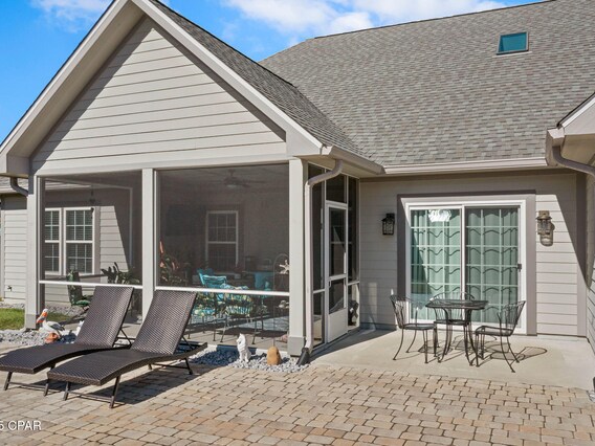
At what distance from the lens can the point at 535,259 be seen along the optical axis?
8.29m

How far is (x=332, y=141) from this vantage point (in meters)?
7.70

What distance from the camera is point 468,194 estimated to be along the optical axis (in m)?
8.69

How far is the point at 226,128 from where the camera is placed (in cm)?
756

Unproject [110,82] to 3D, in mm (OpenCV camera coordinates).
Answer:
(-2996, -2257, 8463)

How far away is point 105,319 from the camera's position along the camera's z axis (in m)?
6.94

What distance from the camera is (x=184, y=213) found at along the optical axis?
8.18 meters

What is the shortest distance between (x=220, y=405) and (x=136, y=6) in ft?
19.4

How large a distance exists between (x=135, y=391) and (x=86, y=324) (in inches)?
59.5

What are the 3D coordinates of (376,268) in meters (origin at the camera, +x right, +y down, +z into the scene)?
(1.39, 0.80, 9.28)

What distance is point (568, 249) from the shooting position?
26.6 feet

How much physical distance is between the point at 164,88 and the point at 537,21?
8.70 m

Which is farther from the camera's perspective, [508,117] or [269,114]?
[508,117]

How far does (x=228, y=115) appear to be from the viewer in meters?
7.54

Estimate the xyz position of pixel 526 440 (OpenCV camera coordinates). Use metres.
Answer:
(1.91, 1.82, 4.39)

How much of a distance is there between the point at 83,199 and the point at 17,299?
4.69 meters

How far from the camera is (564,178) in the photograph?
26.7 ft

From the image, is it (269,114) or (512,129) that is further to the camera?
(512,129)

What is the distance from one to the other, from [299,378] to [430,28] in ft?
33.3

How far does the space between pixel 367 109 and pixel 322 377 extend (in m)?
6.10

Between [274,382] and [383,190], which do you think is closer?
[274,382]
